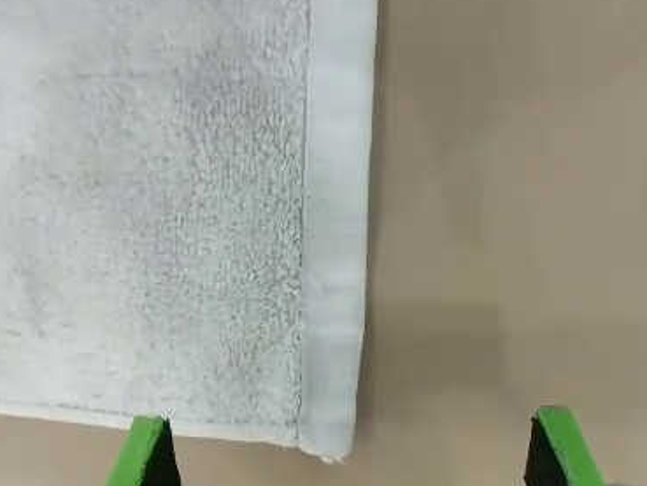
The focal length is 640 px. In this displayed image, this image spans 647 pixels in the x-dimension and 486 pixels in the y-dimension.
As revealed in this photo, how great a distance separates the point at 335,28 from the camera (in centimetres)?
16.2

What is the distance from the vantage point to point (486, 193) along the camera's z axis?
0.17 meters

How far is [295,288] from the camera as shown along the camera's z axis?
0.18 m

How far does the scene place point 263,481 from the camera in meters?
0.20

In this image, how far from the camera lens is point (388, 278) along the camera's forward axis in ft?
0.58

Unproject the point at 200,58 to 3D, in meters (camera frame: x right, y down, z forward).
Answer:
(-0.034, -0.050, 0.166)

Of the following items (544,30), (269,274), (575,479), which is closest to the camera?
(575,479)

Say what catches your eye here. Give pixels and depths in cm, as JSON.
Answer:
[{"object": "towel", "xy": [60, 100], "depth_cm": 17.1}]

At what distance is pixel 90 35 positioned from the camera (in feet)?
0.55

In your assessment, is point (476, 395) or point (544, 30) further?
point (476, 395)

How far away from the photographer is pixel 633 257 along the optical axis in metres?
0.17

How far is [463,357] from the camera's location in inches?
7.14

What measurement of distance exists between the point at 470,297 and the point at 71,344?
0.12 meters

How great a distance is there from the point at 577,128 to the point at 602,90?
0.01 meters

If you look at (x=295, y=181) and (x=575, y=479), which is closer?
(x=575, y=479)

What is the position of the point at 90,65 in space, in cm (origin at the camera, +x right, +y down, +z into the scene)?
(-6.7, -5.0, 16.9)

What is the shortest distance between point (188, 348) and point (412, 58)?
0.345 ft

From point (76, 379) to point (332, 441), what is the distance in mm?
84
